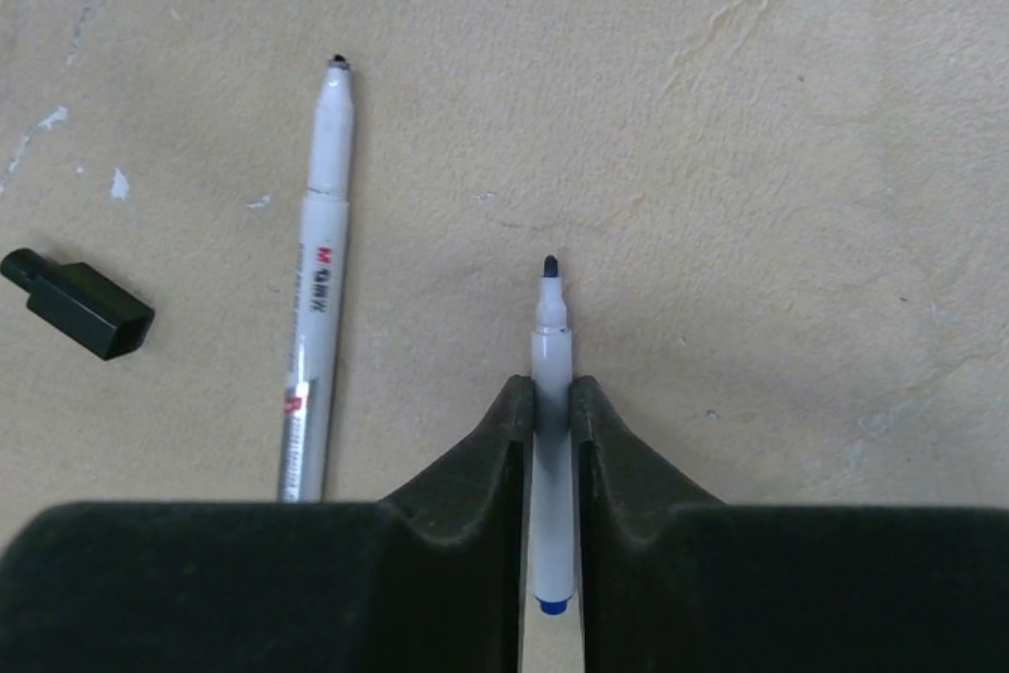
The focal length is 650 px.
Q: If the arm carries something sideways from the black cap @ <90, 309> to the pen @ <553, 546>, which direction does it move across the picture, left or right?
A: right
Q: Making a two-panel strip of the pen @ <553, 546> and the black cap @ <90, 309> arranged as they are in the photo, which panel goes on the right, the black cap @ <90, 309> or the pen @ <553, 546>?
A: the pen
